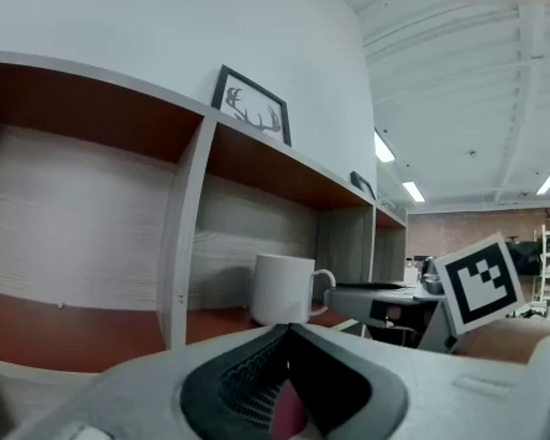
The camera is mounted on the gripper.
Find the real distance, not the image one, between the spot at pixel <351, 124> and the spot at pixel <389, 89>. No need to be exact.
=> about 172 cm
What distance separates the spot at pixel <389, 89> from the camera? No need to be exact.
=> about 154 cm
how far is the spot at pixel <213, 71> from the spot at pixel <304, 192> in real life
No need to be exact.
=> about 27 cm
